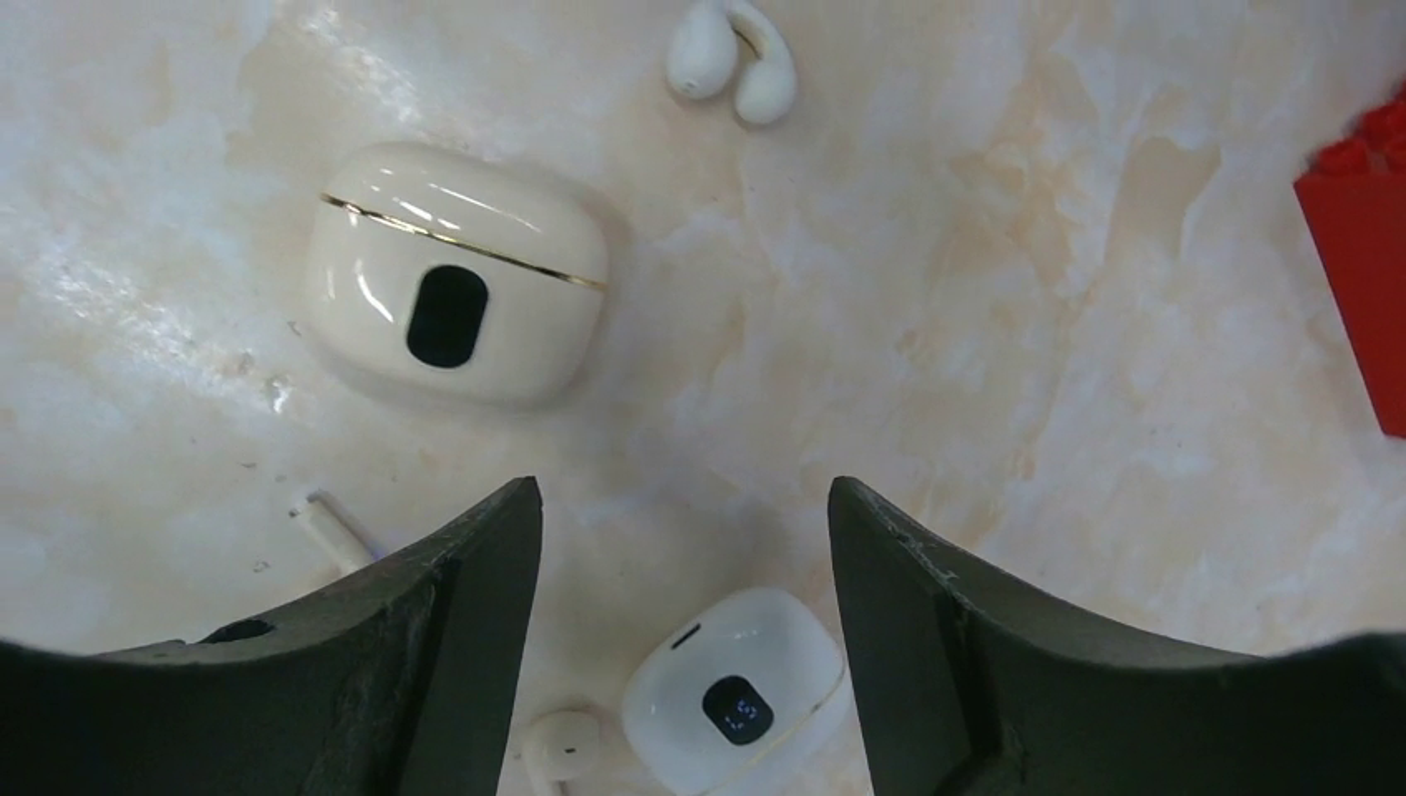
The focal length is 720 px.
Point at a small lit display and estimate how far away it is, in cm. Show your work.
Location: (738, 698)
Opposite edges: (718, 727), (758, 692)
Size in pixels = sqrt((758 - 718)^2 + (727 - 692)^2) = 53 px
Physical size ≈ 1.2 cm
Depth = focal length * physical size / size in pixels = 720 * 1.2 / 53 = 16.3 cm
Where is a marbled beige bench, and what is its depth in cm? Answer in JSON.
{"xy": [1028, 249], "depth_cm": 18.2}
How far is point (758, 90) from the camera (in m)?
0.150
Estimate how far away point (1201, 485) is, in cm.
21.4
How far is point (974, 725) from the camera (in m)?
0.075
